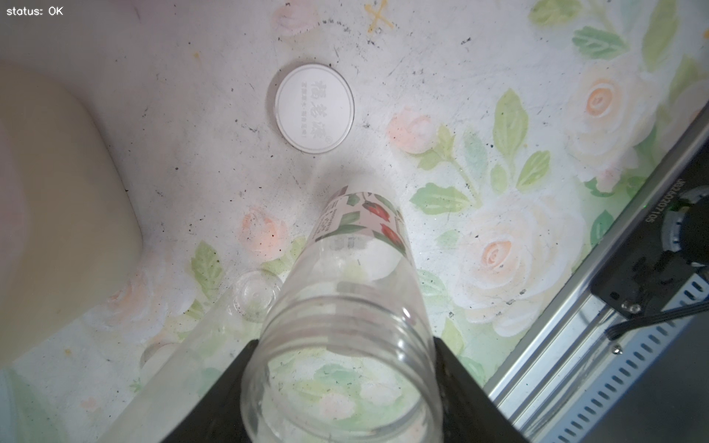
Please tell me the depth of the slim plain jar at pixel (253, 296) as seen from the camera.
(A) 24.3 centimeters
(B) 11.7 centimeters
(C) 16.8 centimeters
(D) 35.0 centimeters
(A) 24.3 centimeters
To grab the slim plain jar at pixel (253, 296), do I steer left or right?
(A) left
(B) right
(A) left
